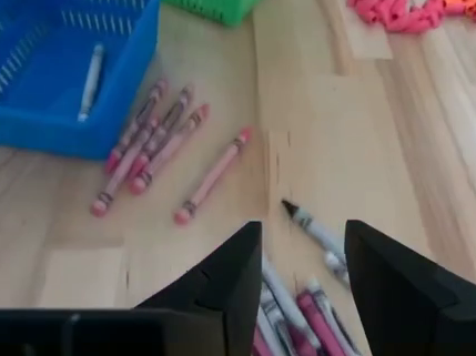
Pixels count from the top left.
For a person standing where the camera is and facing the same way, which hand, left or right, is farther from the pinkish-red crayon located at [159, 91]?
right

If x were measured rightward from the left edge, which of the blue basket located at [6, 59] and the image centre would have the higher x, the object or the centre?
the centre

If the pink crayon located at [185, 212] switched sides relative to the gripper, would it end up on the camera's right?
yes

